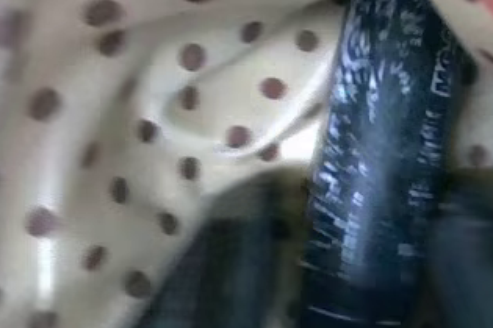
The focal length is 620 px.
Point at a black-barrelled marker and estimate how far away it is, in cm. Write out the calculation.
Pixel: (370, 172)
Opposite edges: (308, 227), (424, 252)
Size in the image = √((424 − 308)² + (252 − 227)²) = 119 px
Physical size ≈ 1.7 cm
Depth = focal length × physical size ÷ size in the image = 620 × 1.7 ÷ 119 = 8.9 cm
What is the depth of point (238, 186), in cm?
9.7
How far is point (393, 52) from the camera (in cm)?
8.2
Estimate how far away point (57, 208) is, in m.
0.084
